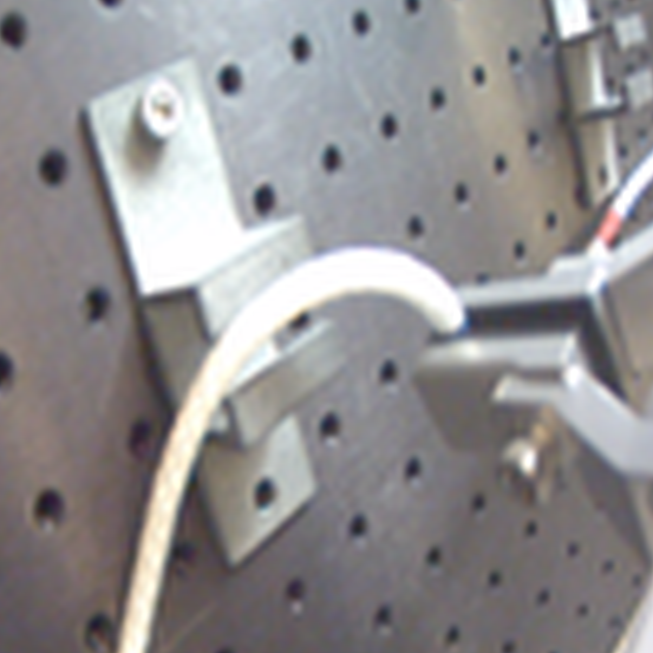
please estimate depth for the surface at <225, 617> The surface at <225, 617> appears at a camera distance of 0.162 metres.
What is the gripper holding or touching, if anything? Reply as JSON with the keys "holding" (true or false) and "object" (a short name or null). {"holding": true, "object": "white cable"}
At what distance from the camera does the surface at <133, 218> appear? The depth of the surface at <133, 218> is 0.146 metres.
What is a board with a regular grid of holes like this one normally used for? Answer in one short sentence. It is used for bolting down parts and fixtures in chosen positions.
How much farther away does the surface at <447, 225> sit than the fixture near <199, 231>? Behind the fixture near <199, 231>, at a greater camera distance, sits the surface at <447, 225>, by 0.060 metres.
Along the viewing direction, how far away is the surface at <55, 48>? From the viewpoint of this photo, the surface at <55, 48> is 0.137 metres away.
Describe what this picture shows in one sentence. A gripper at the right holds a curved white cable over a dark board with rows of holes, where a grey metal fixture is mounted.
